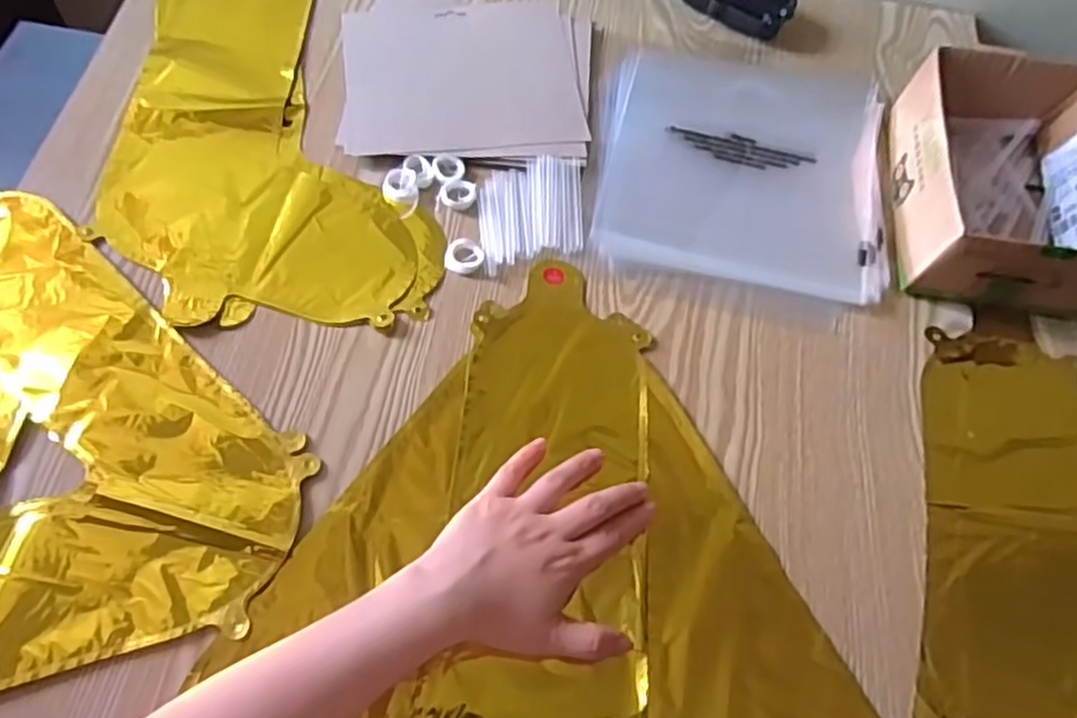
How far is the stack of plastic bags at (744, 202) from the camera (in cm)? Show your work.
Edges: (592, 208), (883, 208)
Real size ≈ 22.9 cm
Size in pixels = 883 − 592 = 291 px
Focal length ≈ 730 px
Distance = focal length × real size ÷ size in pixels = 730 × 22.9 ÷ 291 = 57.4 cm
